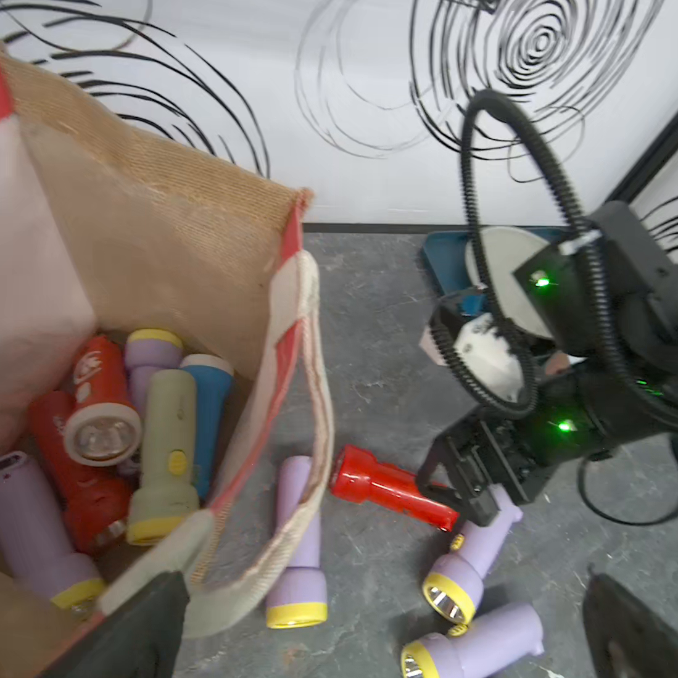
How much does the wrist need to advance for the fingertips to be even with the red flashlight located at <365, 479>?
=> 8.5 inches
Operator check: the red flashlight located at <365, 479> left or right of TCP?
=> left
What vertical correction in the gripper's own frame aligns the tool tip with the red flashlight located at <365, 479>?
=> down by 6.7 inches
